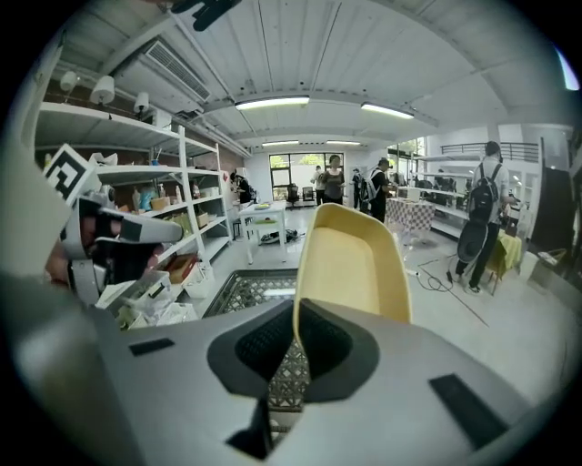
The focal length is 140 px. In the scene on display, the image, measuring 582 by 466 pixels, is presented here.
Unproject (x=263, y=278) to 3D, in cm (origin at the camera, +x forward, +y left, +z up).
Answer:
(64.2, 16.4, -23.3)

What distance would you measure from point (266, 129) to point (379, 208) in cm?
389.3

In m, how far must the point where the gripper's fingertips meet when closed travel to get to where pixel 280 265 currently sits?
1.886

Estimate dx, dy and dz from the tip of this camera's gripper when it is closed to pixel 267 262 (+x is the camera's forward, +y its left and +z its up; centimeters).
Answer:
(191.3, 42.8, -41.6)

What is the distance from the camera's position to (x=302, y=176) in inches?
200.12

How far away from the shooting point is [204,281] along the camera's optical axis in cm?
131.1

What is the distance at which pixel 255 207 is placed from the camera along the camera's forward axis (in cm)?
184.0

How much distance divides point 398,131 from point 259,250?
534.5cm

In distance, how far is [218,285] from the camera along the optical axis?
1.525 meters

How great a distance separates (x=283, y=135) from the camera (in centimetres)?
371.4

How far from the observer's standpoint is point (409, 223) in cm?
196.4

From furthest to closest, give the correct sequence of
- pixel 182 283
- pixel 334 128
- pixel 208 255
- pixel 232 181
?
1. pixel 334 128
2. pixel 232 181
3. pixel 208 255
4. pixel 182 283

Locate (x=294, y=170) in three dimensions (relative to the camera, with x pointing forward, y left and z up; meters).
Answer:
(5.000, 0.093, 2.342)

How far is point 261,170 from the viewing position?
15.864 feet

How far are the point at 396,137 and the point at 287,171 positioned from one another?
4.137 metres

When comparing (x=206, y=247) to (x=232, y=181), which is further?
(x=232, y=181)

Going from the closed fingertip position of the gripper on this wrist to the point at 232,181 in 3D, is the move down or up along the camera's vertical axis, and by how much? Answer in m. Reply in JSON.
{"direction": "up", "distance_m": 1.330}

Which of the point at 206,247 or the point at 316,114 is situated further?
the point at 316,114

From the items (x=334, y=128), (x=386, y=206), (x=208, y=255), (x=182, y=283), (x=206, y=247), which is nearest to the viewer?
(x=182, y=283)

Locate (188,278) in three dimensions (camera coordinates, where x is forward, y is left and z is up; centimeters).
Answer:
(132.6, 127.2, -54.8)

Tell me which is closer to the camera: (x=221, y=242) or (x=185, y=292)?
(x=185, y=292)

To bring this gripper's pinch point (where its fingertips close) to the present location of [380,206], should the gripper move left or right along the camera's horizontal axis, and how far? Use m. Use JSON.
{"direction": "right", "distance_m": 1.479}

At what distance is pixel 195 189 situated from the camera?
65.93 inches

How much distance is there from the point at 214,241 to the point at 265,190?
3233mm

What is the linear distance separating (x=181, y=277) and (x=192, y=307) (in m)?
0.482

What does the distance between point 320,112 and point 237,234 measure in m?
3.635

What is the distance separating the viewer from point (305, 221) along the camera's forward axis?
3.984m
